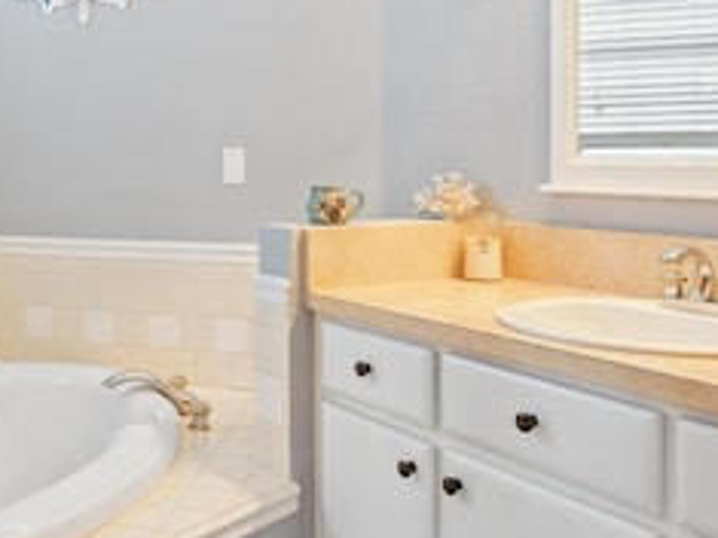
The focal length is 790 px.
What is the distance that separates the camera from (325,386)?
1931mm

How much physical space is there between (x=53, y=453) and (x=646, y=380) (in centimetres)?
165

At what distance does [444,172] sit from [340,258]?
0.50m

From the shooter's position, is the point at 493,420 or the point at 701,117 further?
the point at 701,117

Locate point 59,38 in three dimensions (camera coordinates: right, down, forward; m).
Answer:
(-1.01, -0.77, 2.44)

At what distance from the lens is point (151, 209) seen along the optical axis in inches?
99.4

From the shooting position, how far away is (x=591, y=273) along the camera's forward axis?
2.01m

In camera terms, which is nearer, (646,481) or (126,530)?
(646,481)

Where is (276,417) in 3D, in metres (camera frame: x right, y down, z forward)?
(-0.22, 0.35, 2.01)

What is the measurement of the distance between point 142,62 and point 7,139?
55 cm

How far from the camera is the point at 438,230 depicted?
2.12 m

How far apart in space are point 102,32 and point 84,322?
0.97 meters

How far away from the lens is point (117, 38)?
244 cm

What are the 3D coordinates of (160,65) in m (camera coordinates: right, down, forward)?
(-0.65, -0.66, 2.45)

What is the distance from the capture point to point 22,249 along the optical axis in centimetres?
254

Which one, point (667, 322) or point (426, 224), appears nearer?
point (667, 322)

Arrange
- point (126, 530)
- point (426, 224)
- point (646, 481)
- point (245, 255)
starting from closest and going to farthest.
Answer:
point (646, 481) → point (126, 530) → point (426, 224) → point (245, 255)

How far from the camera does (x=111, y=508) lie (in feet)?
5.35

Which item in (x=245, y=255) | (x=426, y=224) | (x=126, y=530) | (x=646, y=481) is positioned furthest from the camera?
(x=245, y=255)

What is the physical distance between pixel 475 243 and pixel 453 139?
0.34 meters

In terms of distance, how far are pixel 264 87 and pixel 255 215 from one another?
41 centimetres

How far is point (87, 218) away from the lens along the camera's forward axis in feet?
8.34

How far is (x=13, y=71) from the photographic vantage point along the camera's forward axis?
2.47 metres
